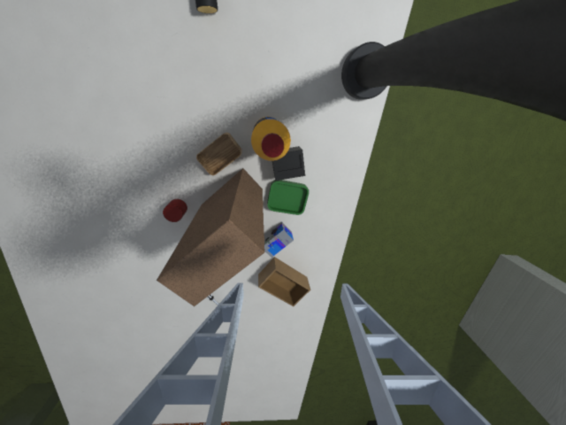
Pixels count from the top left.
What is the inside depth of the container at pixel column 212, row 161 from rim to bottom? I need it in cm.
2.3 cm.
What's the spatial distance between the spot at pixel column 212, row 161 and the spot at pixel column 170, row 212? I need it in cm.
13.5 cm.
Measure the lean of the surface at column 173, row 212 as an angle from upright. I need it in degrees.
89°.
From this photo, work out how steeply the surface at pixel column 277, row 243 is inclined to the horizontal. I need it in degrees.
1°.
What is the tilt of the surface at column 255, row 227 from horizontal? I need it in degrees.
90°.
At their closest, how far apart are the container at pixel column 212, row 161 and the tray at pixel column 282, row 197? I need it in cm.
8.6 cm.
